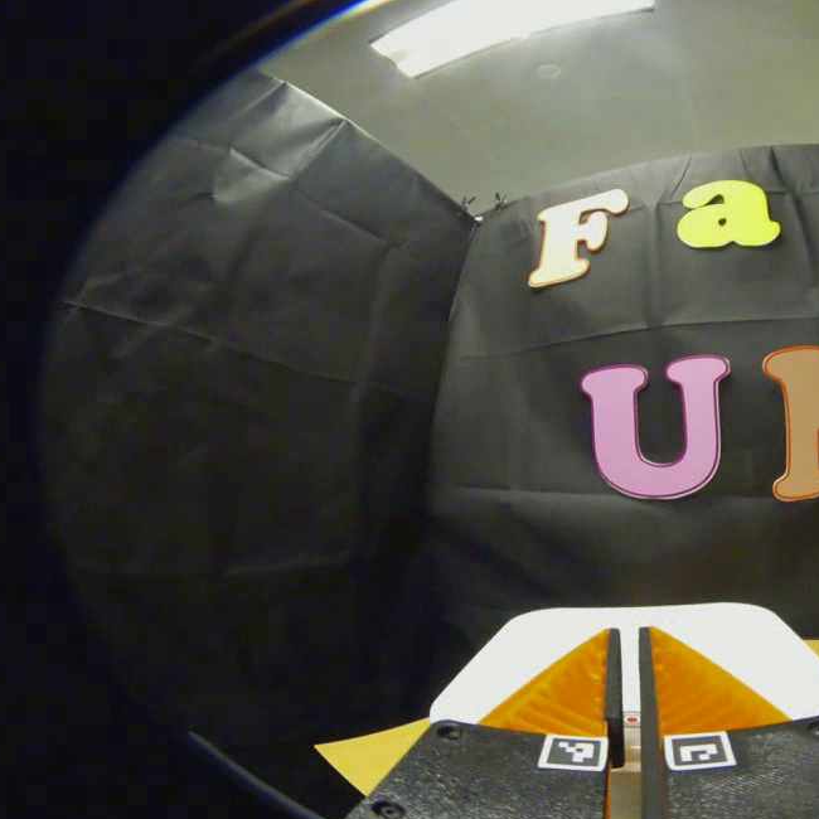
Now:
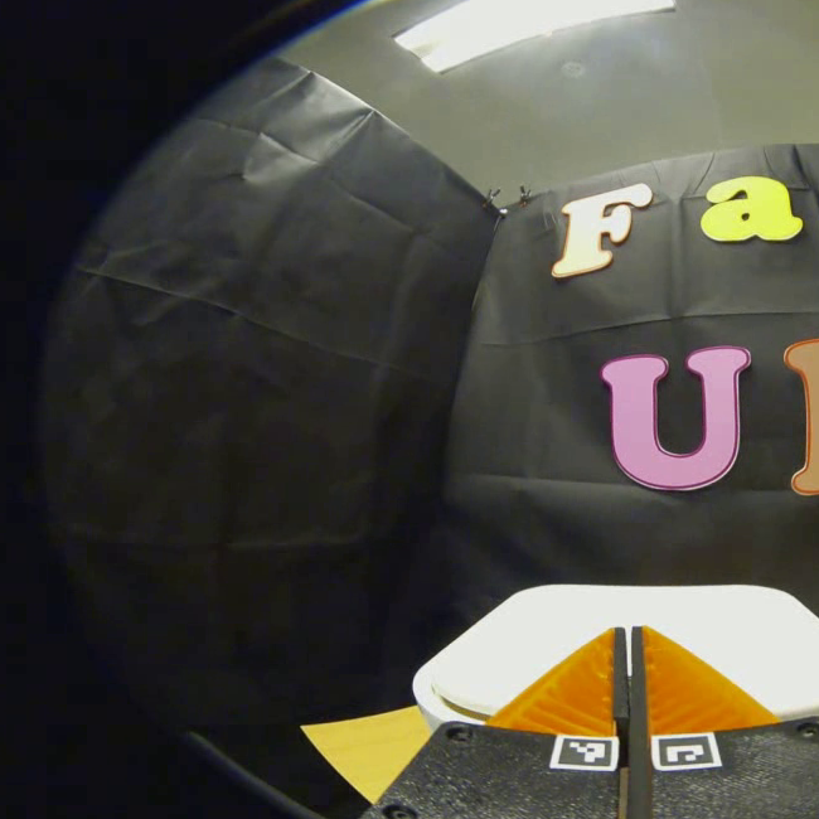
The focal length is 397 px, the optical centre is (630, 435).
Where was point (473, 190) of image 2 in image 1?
[447, 199]
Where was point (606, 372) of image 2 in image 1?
[586, 383]
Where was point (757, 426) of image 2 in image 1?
[738, 434]
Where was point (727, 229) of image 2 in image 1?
[704, 235]
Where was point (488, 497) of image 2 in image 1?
[473, 510]
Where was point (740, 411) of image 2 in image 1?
[720, 419]
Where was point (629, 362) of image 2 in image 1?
[608, 372]
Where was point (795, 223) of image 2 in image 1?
[773, 228]
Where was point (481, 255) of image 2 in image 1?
[457, 265]
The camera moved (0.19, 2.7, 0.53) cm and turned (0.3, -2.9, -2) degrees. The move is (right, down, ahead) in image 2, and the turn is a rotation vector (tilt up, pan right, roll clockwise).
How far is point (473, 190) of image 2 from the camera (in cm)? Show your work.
Match in image 1: (447, 199)
Lens distortion: too large to triangulate
Depth ≈ 82.8 cm
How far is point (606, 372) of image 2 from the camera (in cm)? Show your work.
Match in image 1: (586, 383)
Lens distortion: too large to triangulate
Depth ≈ 80.4 cm
